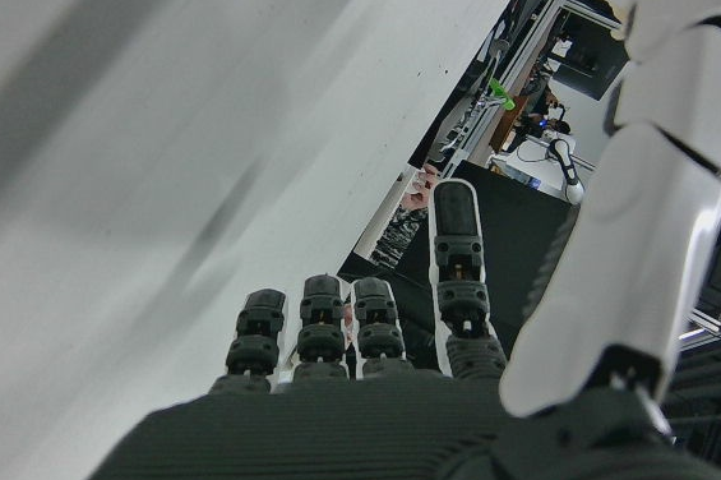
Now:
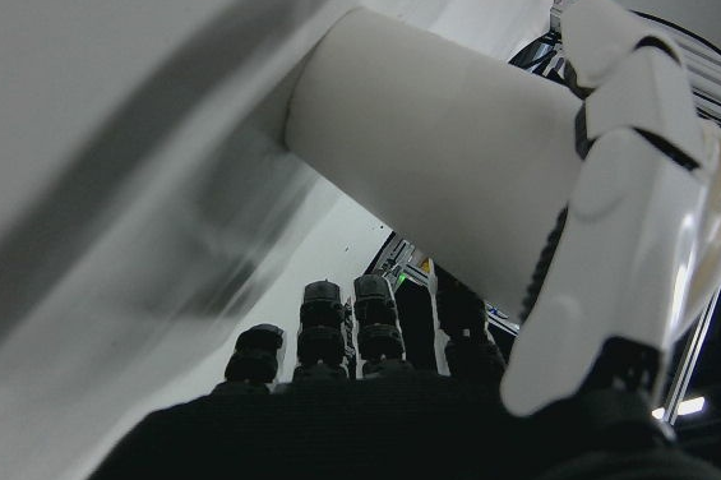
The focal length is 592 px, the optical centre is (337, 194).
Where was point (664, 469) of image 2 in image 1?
on the gripper
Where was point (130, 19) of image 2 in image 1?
out of view
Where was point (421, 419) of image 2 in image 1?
on the gripper
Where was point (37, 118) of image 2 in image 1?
out of view
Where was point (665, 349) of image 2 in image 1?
on the gripper
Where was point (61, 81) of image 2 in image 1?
out of view
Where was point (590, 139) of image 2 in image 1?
on the gripper
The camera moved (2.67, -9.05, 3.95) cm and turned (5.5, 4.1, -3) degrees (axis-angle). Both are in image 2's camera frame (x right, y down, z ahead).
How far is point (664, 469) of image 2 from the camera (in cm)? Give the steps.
In image 1: it moves with the camera, so can't triangulate
Depth by eye ≈ 7.1 cm
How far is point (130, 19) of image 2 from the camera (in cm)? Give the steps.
In image 1: out of view, so can't triangulate
Depth by eye ≈ 10.2 cm
